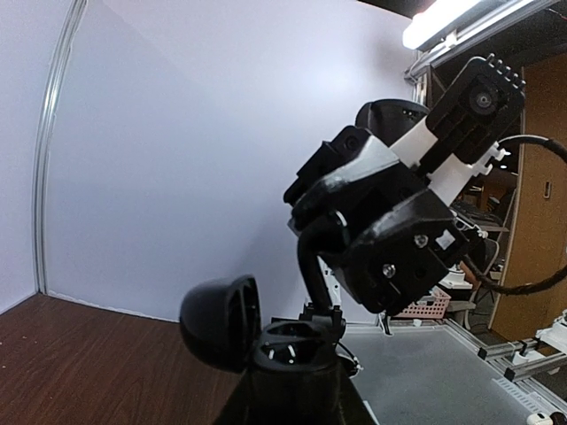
**Question:** Depth to pixel (215, 73), please.
**Answer:** Approximately 67.8 centimetres.

**Question:** Say the depth of pixel (182, 50).
**Answer:** Approximately 65.8 centimetres.

**Question:** From where this photo was taken, how far away is pixel (152, 65)?
**Answer:** Approximately 65.3 centimetres.

**Question:** From this vantage point, how far off is pixel (277, 289)?
**Answer:** Approximately 76.4 centimetres.

**Question:** Between pixel (435, 208) and pixel (152, 65), what's the distance?
**Answer:** Approximately 79.2 centimetres.

**Question:** Find the distance between pixel (130, 270) and the camera.
**Answer:** Approximately 70.7 centimetres.

